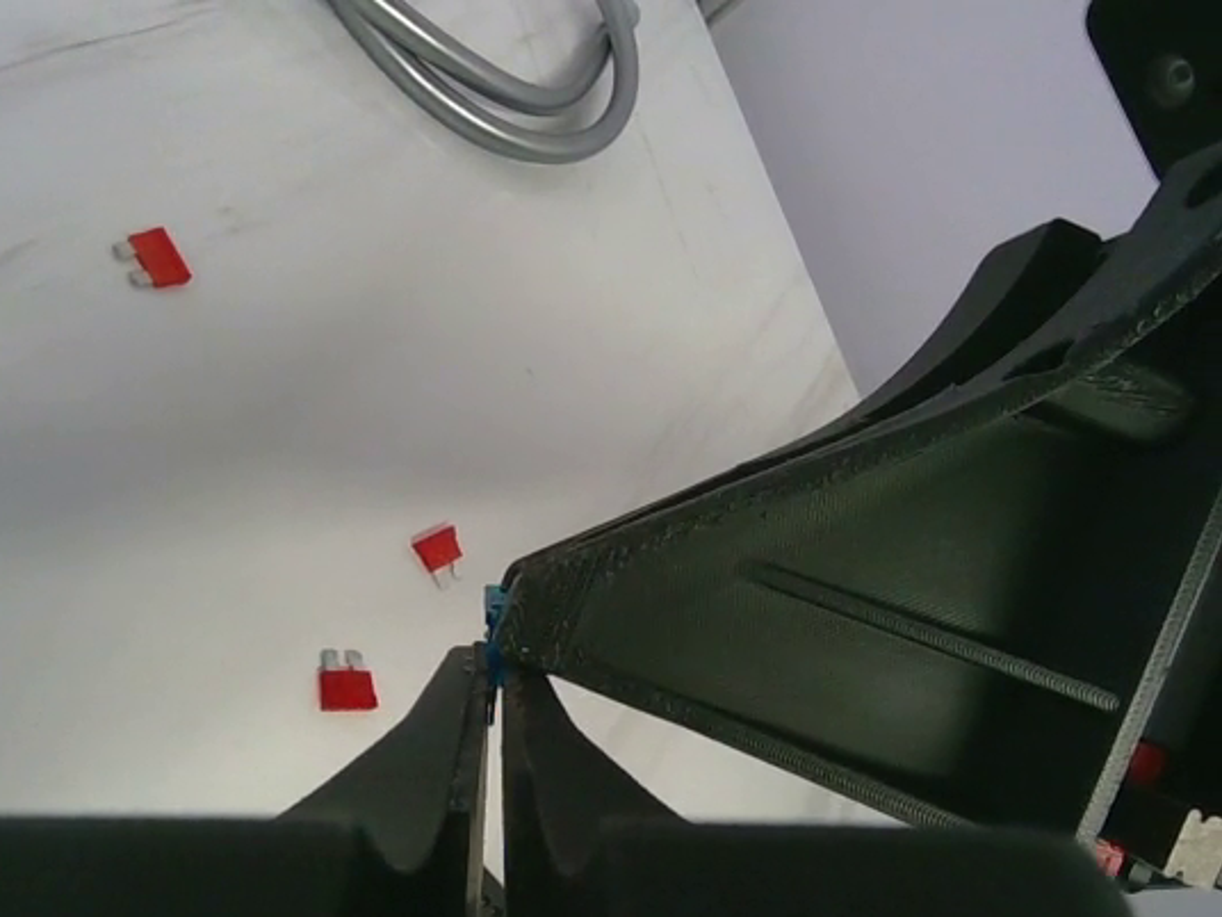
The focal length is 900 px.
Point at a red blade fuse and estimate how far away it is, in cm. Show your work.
Position in the image: (345, 683)
Endpoints: (348, 651), (348, 710)
Span in pixels = 710 - 651 = 59 px
Real span: about 1.9 cm
Distance = focal length * real span / span in pixels = 900 * 1.9 / 59 = 29.0 cm
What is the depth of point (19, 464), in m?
0.236
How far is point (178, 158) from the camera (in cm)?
30.5
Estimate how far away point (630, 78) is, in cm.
50.7
